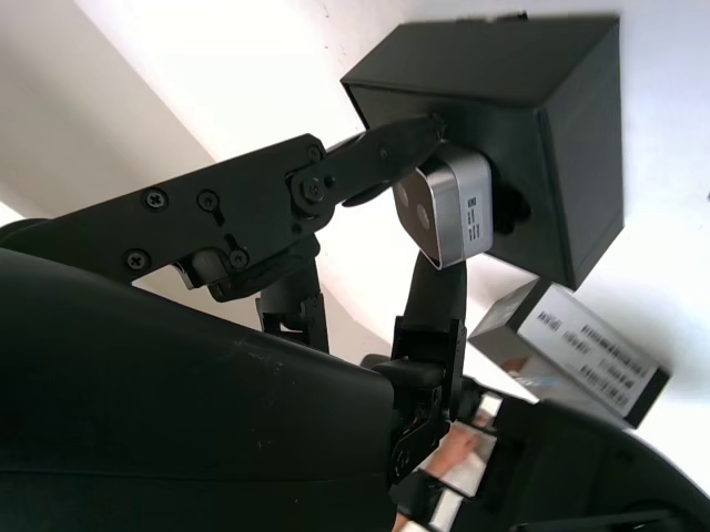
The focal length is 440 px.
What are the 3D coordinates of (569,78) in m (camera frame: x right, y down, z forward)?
(0.053, -0.049, 0.112)

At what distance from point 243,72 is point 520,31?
9.48 inches

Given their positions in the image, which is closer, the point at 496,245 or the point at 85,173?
the point at 496,245

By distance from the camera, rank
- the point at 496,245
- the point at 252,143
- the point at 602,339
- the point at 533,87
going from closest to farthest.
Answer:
the point at 533,87
the point at 496,245
the point at 602,339
the point at 252,143

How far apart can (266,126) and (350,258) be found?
9.15 inches

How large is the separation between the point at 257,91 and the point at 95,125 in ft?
1.18

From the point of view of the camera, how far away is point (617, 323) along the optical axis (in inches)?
9.57

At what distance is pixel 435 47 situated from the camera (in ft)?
0.48

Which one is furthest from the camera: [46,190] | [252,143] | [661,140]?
[46,190]

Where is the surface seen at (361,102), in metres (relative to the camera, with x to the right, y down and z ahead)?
(-0.001, -0.064, 0.169)

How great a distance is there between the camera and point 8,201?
521 mm

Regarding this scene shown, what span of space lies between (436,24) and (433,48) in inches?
0.65

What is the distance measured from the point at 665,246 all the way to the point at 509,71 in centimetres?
10.5

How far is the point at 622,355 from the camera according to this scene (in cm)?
24.7

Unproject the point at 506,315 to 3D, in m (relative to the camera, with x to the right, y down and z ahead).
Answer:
(0.088, 0.030, 0.270)

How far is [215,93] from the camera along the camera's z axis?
15.70 inches

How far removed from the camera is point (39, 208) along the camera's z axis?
542mm

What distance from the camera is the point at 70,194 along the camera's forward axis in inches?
22.11

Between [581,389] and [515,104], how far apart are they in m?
0.19

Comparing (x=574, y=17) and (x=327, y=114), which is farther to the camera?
(x=327, y=114)

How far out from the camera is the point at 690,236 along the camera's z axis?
0.523ft

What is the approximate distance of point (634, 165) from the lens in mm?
151
